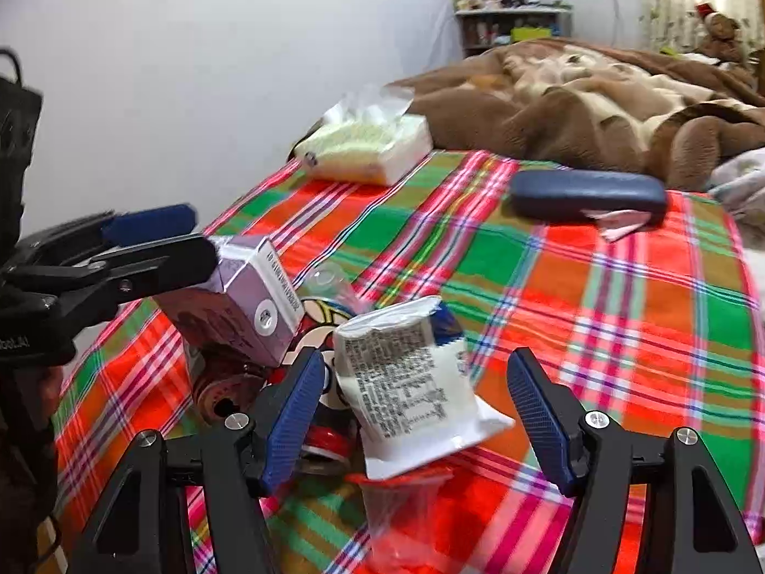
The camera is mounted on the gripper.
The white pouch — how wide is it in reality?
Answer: 4.9 cm
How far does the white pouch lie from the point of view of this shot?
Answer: 12.1 cm
